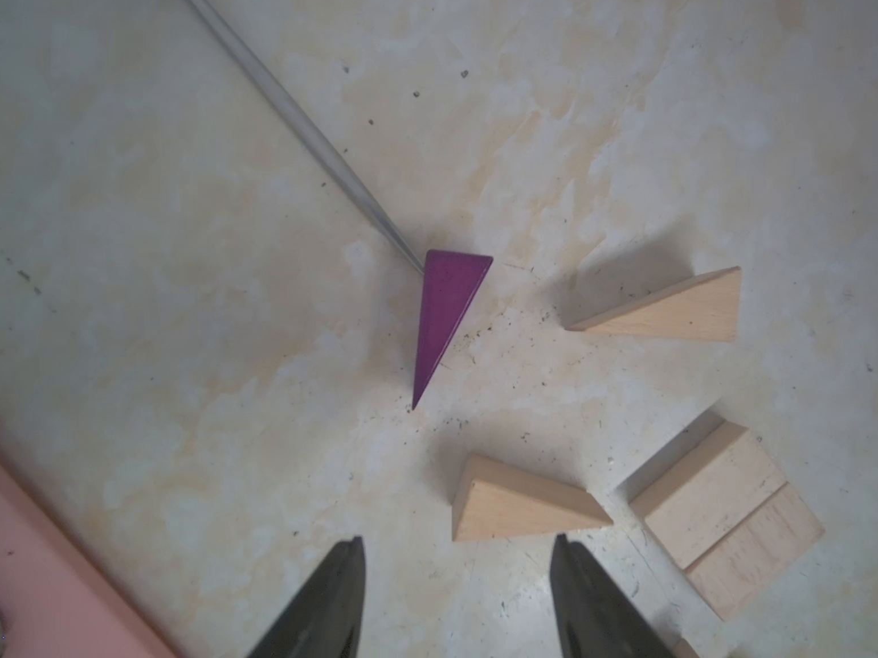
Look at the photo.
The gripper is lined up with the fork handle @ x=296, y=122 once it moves 6.2 centimetres left and 8.8 centimetres up.
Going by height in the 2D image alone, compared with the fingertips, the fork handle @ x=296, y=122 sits higher.
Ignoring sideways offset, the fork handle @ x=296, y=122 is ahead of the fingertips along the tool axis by 12.1 centimetres.
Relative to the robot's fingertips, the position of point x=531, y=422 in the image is higher.
